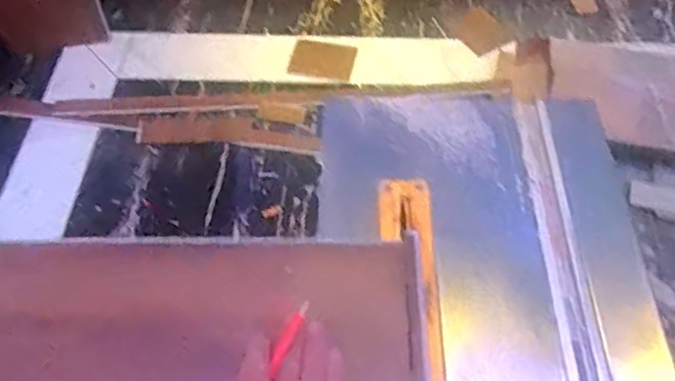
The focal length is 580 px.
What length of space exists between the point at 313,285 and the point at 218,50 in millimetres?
642

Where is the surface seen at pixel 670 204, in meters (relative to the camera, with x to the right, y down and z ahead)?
(0.490, 0.021, 0.852)

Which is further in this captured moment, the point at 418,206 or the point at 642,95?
the point at 642,95

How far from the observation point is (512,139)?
23.43 inches

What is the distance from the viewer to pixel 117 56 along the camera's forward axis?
3.354ft

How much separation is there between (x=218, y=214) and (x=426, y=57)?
44.3 centimetres

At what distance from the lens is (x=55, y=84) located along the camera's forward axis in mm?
978

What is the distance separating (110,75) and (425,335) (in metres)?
0.771

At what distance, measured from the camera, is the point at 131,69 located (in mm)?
1024

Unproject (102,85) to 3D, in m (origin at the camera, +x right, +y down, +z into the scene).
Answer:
(-0.407, -0.181, 1.004)

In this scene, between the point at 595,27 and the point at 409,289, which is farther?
the point at 595,27

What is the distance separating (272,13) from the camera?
1.071 metres

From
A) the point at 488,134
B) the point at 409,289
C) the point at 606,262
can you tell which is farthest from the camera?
the point at 606,262

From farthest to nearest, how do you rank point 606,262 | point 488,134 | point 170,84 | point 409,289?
point 170,84 → point 606,262 → point 488,134 → point 409,289

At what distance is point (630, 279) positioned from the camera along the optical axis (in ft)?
2.594

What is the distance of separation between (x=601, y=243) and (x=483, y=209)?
35.7 centimetres

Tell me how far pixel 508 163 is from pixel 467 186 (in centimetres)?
5.2

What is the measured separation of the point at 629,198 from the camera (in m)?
0.854

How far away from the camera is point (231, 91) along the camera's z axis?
988 millimetres

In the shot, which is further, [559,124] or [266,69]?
[266,69]

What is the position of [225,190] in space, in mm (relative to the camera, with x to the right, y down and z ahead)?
(-172, 1, 887)

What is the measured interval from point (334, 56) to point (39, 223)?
54.5 centimetres

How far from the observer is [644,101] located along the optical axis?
0.854 meters
